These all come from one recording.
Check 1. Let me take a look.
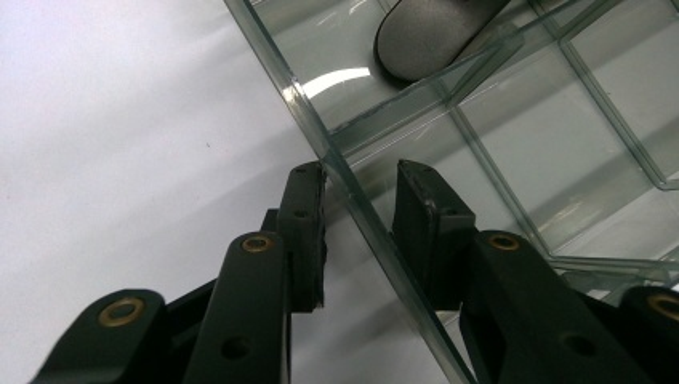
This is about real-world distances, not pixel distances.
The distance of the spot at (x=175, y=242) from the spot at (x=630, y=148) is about 15.7 cm.
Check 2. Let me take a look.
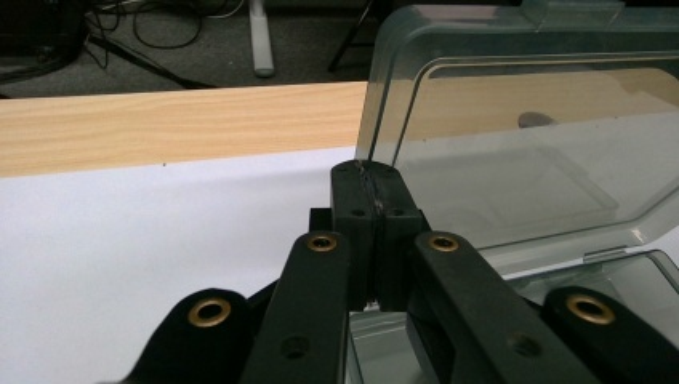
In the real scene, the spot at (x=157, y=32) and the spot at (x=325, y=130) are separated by 135.5 cm, point to point.
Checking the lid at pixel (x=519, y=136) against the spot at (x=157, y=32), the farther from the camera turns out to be the spot at (x=157, y=32).
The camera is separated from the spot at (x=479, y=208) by 17.8 cm.
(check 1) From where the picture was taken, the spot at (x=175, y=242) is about 10.8 cm away.
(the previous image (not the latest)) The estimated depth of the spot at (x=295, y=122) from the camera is 11.5 cm.
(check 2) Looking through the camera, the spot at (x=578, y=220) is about 20.5 cm away.
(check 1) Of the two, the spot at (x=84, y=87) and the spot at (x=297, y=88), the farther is the spot at (x=84, y=87).
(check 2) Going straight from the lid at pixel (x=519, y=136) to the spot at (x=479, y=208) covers 4.8 cm.
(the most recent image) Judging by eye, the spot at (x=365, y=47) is 147.0 cm from the camera.
